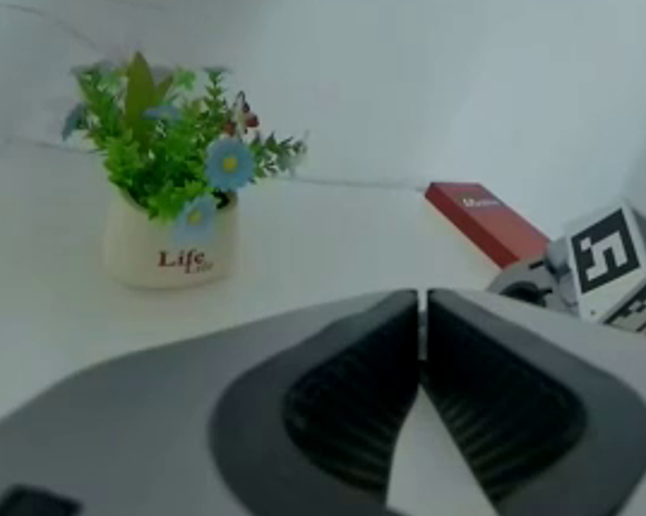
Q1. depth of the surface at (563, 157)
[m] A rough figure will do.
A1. 0.88 m

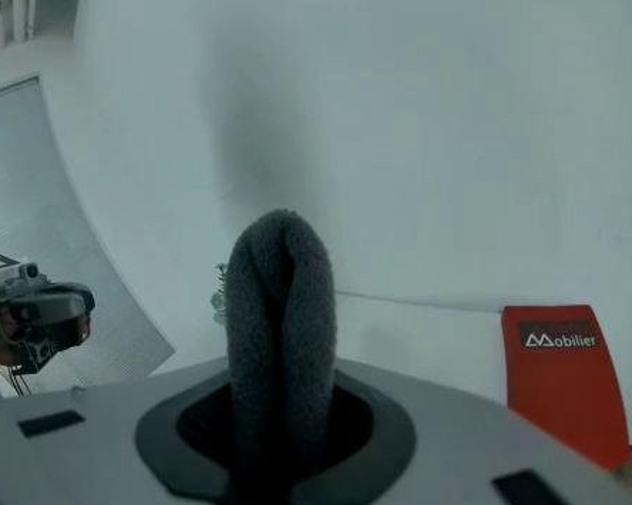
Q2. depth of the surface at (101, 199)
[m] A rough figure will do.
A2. 0.77 m

